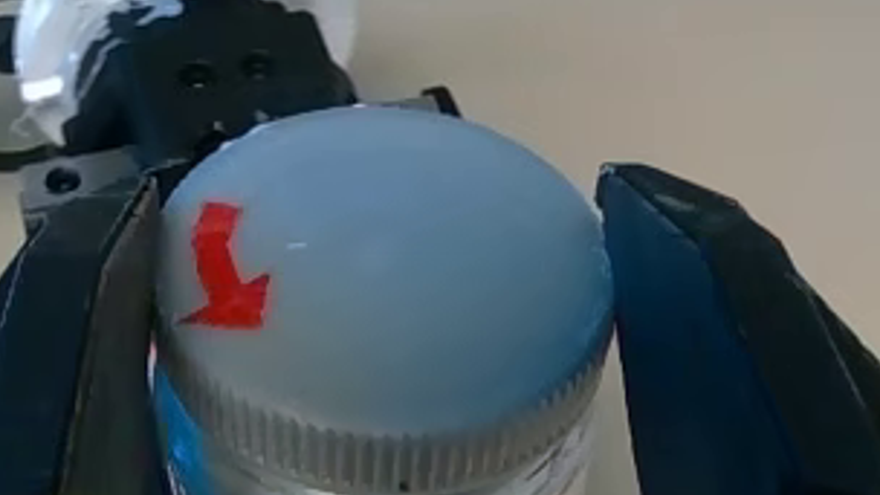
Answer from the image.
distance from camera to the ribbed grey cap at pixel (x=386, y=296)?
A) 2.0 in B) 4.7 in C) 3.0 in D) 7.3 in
B
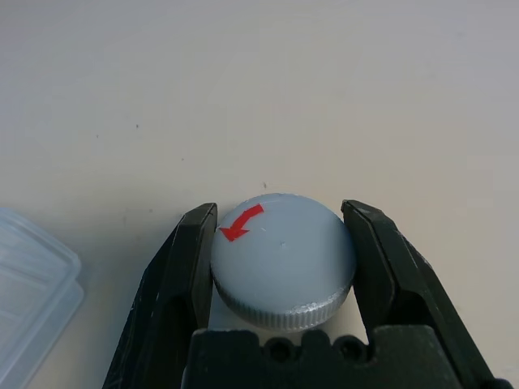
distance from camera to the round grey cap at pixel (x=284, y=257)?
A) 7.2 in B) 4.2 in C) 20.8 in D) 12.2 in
B
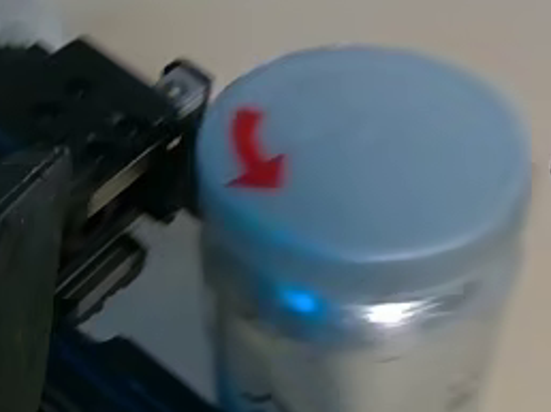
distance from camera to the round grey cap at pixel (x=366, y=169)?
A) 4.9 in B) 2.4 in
A
